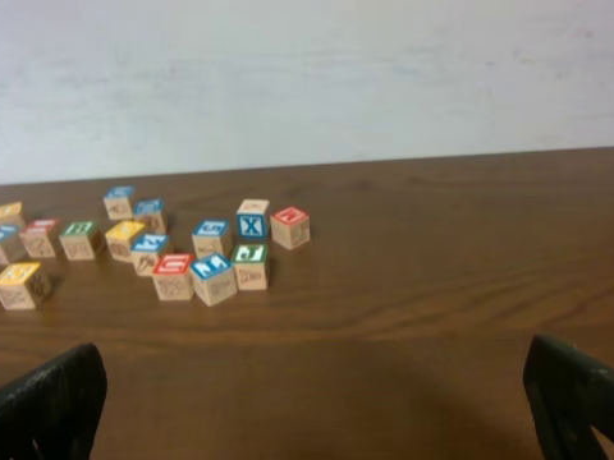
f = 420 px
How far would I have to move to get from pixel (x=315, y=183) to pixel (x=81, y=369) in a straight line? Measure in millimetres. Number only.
493

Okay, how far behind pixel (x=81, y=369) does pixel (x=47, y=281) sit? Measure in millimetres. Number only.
308

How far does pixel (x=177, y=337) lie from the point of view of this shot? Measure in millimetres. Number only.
335

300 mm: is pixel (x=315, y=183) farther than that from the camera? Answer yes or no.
Yes.

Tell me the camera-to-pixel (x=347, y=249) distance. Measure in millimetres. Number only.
426

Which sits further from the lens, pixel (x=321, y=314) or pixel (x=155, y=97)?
pixel (x=155, y=97)

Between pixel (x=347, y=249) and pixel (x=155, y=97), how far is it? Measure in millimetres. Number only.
346

